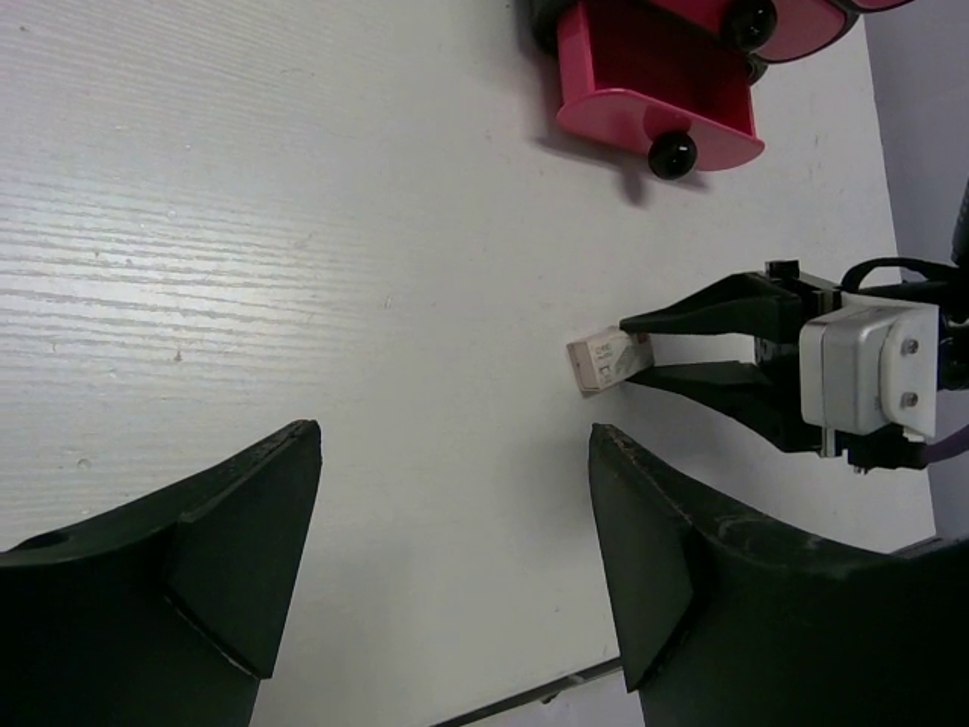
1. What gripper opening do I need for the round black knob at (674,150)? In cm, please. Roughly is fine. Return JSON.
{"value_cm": 3}
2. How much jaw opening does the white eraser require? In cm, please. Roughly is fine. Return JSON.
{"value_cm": 3}
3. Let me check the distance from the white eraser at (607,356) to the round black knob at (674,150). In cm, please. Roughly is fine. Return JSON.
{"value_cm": 14}
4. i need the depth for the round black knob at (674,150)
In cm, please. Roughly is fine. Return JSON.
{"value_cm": 37}
